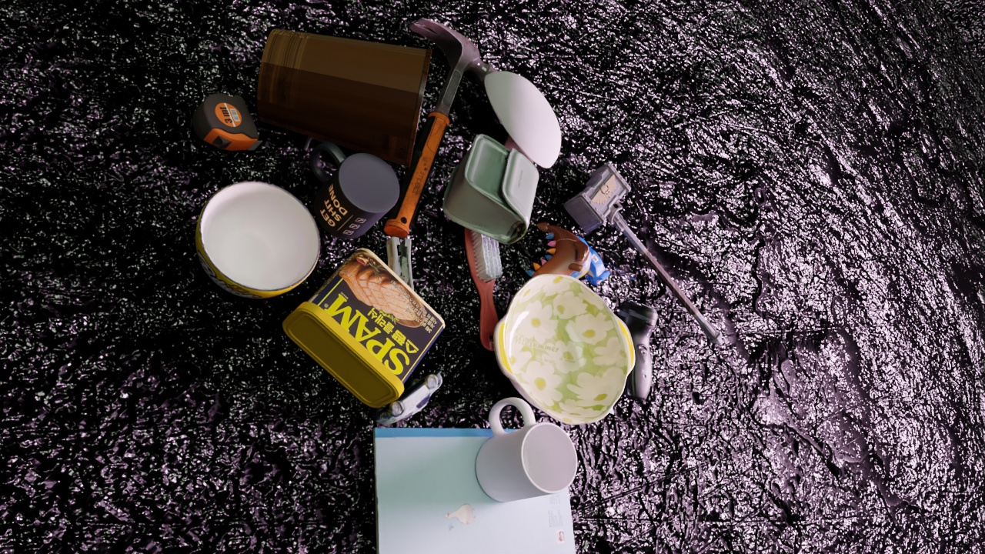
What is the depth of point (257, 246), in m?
0.676
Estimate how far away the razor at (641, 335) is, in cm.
96.2
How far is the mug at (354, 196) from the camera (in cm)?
78.6
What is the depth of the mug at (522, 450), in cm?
77.9
